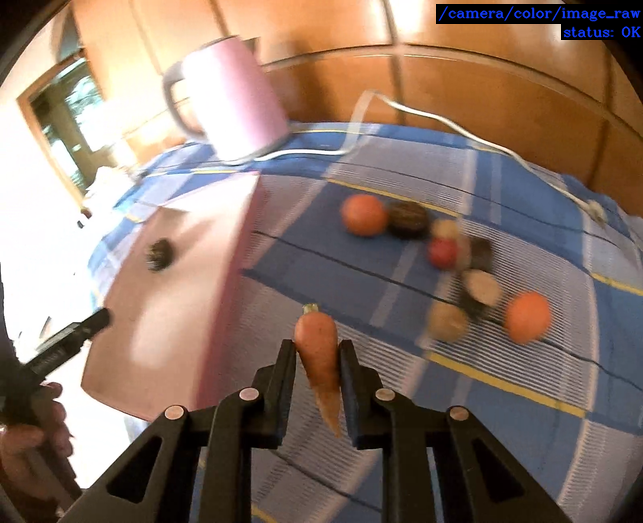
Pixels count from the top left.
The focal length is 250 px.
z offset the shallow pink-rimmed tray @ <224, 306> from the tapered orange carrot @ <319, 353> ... 8 cm.
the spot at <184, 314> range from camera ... 21 cm.
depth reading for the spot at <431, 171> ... 27 cm.
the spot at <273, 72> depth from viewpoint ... 39 cm.
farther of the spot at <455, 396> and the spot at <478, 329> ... The spot at <478, 329>.
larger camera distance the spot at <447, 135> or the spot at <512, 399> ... The spot at <447, 135>.
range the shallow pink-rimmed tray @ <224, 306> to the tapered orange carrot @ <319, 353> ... 11 cm.
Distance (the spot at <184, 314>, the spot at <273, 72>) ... 53 cm.
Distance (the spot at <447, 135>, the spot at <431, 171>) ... 11 cm.
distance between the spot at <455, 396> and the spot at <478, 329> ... 5 cm.
